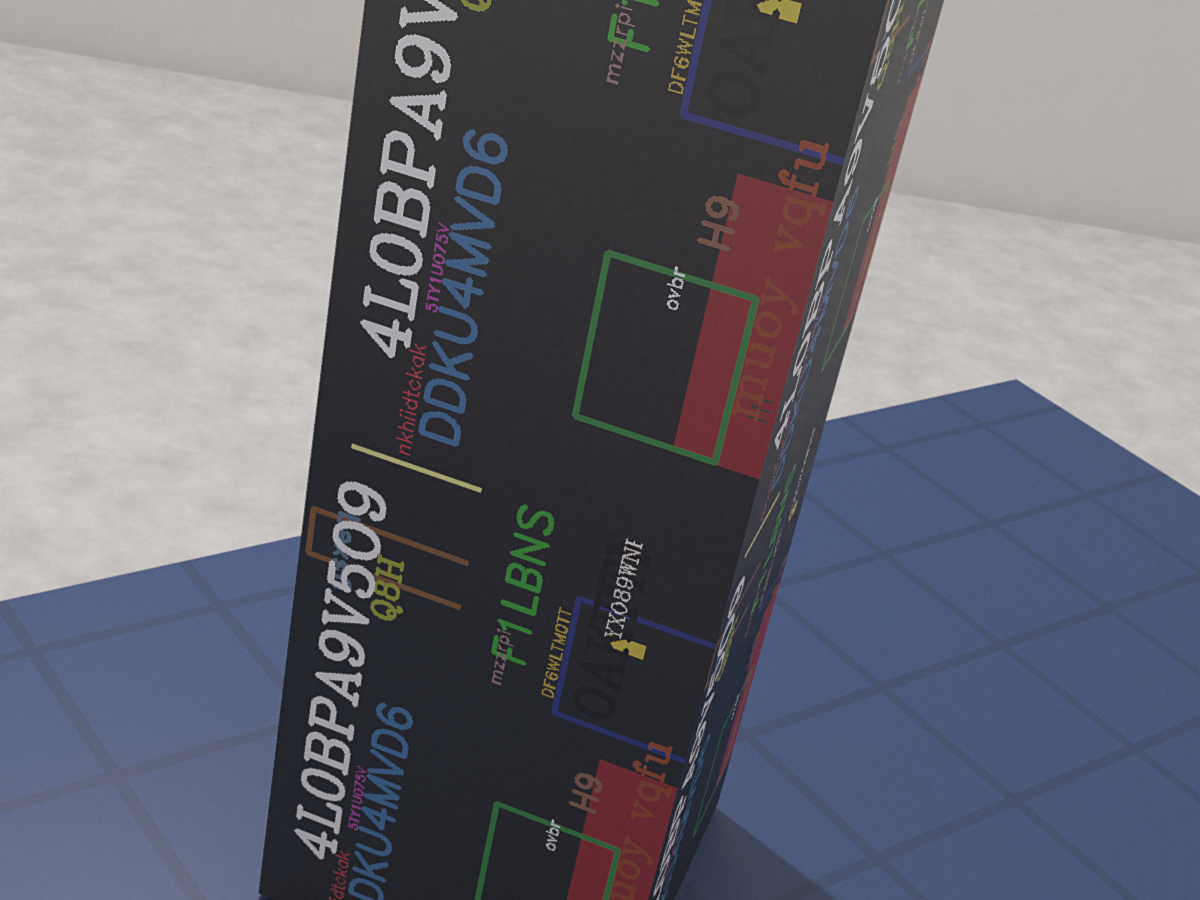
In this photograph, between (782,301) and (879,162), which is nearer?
(782,301)

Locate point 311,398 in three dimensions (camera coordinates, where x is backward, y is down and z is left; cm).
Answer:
(-213.4, -6.2, 34.6)

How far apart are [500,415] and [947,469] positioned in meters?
0.27

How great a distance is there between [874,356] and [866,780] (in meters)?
2.19

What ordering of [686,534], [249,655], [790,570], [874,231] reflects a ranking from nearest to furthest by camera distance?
1. [686,534]
2. [874,231]
3. [249,655]
4. [790,570]

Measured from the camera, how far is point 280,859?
0.31 meters

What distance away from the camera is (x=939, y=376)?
2.51m

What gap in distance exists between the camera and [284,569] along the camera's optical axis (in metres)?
0.41

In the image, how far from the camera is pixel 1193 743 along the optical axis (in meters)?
0.41

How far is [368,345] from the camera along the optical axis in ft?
0.86

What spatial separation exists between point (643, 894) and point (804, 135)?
0.13 meters

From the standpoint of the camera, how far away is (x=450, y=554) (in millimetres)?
272

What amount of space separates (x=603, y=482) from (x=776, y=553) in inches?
2.39

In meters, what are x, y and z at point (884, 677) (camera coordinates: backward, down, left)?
(-0.412, 0.053, -0.066)

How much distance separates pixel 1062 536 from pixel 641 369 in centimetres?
26.9

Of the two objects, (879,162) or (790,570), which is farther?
(790,570)

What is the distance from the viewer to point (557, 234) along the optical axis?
24.3 centimetres

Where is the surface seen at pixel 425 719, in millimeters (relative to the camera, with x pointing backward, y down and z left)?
(-288, 44, 28)

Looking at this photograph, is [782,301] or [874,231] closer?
[782,301]

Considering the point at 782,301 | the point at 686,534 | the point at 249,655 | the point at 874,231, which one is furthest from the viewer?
the point at 249,655

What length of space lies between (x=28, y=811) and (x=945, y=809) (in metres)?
0.18

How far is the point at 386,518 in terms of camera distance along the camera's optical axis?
0.27 meters

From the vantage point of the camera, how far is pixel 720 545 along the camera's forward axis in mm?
256
